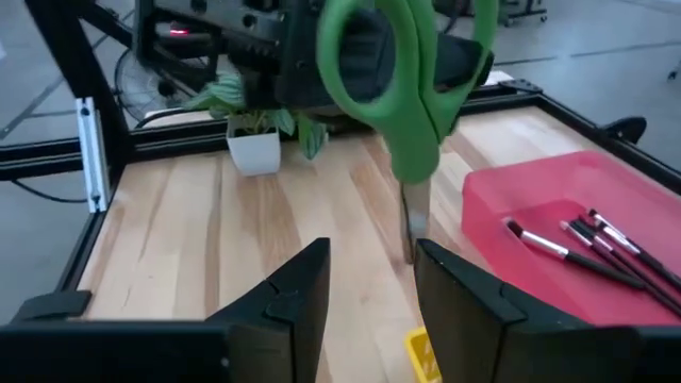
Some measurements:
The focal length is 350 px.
(1) Which object has the greater depth, the spot at column 454, row 81 or the spot at column 333, row 192? Answer in a sentence.
Solution: The spot at column 333, row 192 is more distant.
(2) quick q: the spot at column 477, row 100 under 200 cm from the cam? Write 1 for yes and 0 for no.
Solution: 1
(3) Which is closest to the camera between the spot at column 381, row 201 and the spot at column 614, row 22? Answer in a sentence.
Solution: The spot at column 381, row 201 is closer.
(4) camera to the spot at column 386, row 153 longer than camera to the spot at column 122, row 212? Write 1 for yes and 0 for no.
Solution: 1
